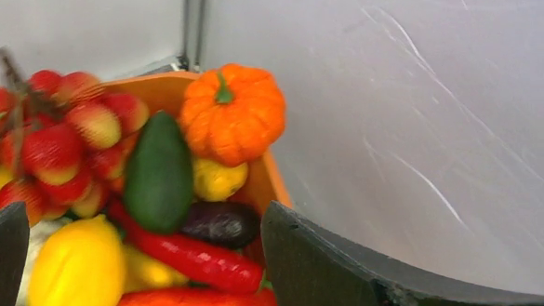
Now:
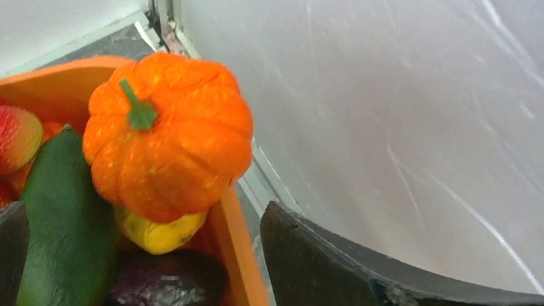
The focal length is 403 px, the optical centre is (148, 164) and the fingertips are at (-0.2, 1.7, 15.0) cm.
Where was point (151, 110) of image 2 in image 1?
[230, 93]
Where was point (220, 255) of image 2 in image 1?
[255, 206]
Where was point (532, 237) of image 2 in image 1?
[448, 179]
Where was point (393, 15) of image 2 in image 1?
[364, 52]
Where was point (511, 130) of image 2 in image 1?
[431, 114]
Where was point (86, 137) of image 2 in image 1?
[185, 110]
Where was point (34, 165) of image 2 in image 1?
[145, 129]
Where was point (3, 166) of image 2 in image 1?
[126, 128]
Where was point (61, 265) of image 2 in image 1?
[167, 186]
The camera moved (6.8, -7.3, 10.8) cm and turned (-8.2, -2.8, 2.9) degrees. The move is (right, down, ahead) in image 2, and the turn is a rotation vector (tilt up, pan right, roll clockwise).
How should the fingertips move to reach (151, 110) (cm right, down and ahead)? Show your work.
In image 1: (230, 93)
Lens distortion: small
Without the rotation = (230, 93) rotated by (8.2, 2.8, -2.9) degrees = (249, 26)
Disparity in x = 249 - 151 = 98 px
Pixels from centre = 249 - 148 = 101 px
Depth = (focal length × move right - pixels from centre × move ahead) / disparity = (403 × 6.8 - 101 × 10.8) / 98 = (2740.4 - 1090.8) / 98 = 1649.6 / 98 = 16.8 cm
Right of the camera = (x - centre x) × depth / focal length = (151 - 148) × 16.8 / 403 = 0.1 cm
Down from the camera = (y - centre y) × depth / focal length = (110 - 164) × 16.8 / 403 = -2.3 cm
Offset = (right, down, depth) - fingertips = (0.1, -2.3, 16.8) - (-0.2, 1.7, 15.0) = (0.3, -4.0, 1.8) cm
Is that point where the fingertips would close? no
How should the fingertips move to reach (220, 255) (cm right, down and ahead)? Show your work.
In image 1: (255, 206)
Lens distortion: small
Without the rotation = (255, 206) rotated by (8.2, 2.8, -2.9) degrees = (277, 142)
Disparity in y = 142 - 255 = -113 px
Pixels from centre = 142 - 164 = -22 px
Depth = (focal length × move down - pixels from centre × move ahead) / disparity = (403 × (-7.3) - (-22) × 10.8) / (-113) = (-2941.9 - (-237.6)) / (-113) = -2704.3 / (-113) = 23.9 cm
Right of the camera = (x - centre x) × depth / focal length = (220 - 148) × 23.9 / 403 = 4.3 cm
Down from the camera = (y - centre y) × depth / focal length = (255 - 164) × 23.9 / 403 = 5.4 cm
Offset = (right, down, depth) - fingertips = (4.3, 5.4, 23.9) - (-0.2, 1.7, 15.0) = (4.5, 3.7, 8.9) cm
Is that point where the fingertips would close? no
